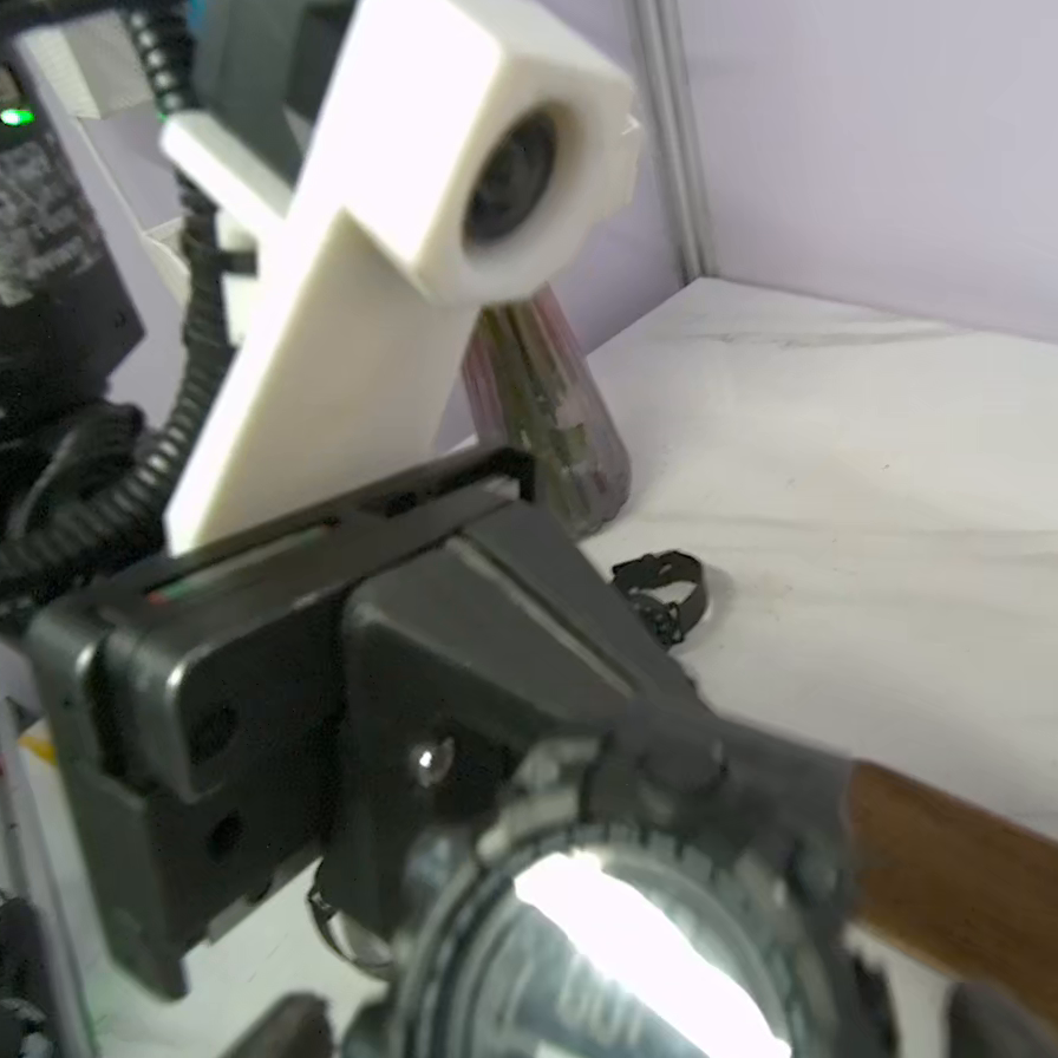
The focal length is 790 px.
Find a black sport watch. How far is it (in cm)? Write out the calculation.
Location: (624, 1050)
Edges: (365, 1008), (888, 1008)
Span in pixels = 888 - 365 = 523 px
True span ~ 4.5 cm
Distance from the camera = focal length * true span / span in pixels = 790 * 4.5 / 523 = 6.8 cm
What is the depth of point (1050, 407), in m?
0.543
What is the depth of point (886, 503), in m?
0.512
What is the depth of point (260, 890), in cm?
12.8
